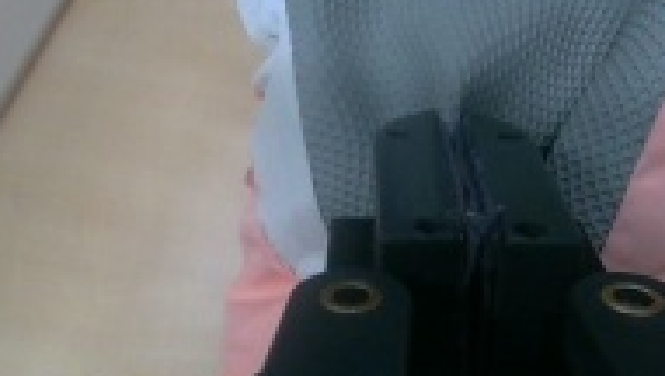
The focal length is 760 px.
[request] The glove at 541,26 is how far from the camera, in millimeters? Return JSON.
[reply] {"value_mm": 133}
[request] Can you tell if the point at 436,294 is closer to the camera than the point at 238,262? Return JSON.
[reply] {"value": true}
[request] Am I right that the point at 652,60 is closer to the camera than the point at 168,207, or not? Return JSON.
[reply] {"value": true}
